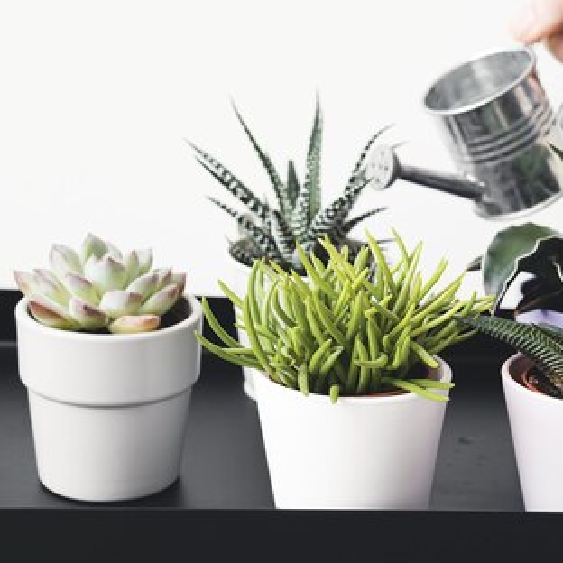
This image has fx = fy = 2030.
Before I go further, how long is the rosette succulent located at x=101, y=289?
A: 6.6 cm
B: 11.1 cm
A
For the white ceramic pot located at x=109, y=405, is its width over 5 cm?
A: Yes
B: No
A
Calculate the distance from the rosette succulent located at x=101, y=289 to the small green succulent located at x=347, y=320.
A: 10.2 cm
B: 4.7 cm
A
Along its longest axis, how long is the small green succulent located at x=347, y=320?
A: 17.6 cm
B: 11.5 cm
B
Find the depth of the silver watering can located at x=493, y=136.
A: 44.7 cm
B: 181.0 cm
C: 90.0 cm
C
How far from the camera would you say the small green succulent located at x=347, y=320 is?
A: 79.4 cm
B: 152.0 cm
A
